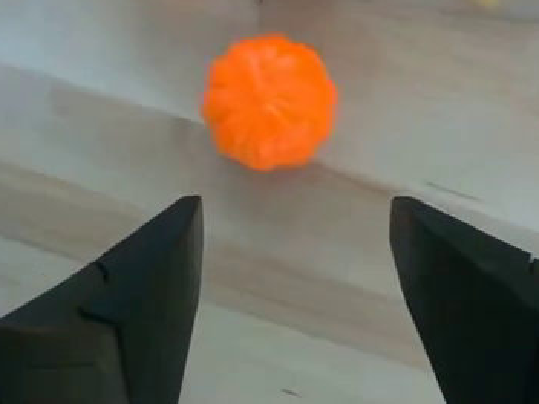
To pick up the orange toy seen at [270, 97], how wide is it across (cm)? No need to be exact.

5

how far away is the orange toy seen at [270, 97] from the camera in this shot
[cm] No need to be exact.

18

